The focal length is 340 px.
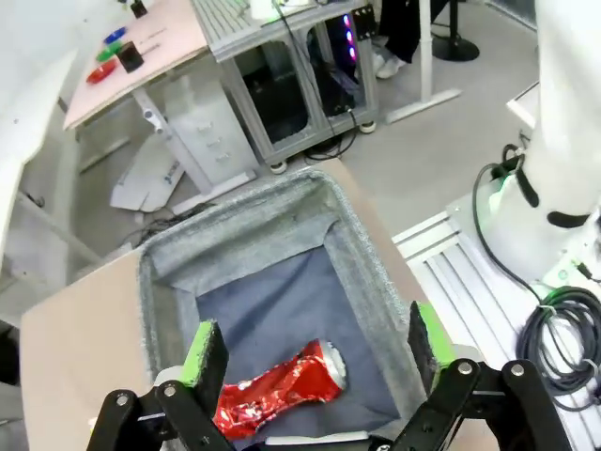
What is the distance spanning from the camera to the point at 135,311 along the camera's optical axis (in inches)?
15.71

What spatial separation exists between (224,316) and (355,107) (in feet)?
4.87

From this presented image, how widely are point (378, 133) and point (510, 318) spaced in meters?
1.38

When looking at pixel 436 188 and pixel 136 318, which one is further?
pixel 436 188

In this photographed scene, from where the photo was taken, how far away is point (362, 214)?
0.40 m

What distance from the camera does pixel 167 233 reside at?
0.34 metres

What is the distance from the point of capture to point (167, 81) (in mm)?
1582

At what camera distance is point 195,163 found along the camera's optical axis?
1.49 metres

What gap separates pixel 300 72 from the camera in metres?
1.32

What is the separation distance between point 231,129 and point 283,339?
130.7cm

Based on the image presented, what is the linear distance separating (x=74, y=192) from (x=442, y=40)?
268.6 centimetres

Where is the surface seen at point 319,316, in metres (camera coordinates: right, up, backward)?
(0.020, -0.087, -0.338)

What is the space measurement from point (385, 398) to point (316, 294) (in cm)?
12.9

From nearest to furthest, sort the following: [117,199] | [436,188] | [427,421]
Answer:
[427,421] → [436,188] → [117,199]

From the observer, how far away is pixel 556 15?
183 mm

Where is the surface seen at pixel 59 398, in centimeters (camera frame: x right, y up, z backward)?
(-33.7, -23.6, -34.8)

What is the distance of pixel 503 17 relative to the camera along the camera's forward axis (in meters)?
2.09

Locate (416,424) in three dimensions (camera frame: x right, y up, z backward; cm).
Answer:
(3.0, -4.9, -7.3)

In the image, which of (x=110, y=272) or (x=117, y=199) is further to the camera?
(x=117, y=199)

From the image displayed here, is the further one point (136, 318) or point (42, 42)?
point (42, 42)

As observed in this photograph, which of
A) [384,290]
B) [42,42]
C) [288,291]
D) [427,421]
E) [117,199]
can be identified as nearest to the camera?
[427,421]

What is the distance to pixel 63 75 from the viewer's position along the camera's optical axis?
1.32 m

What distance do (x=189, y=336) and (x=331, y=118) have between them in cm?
146.1
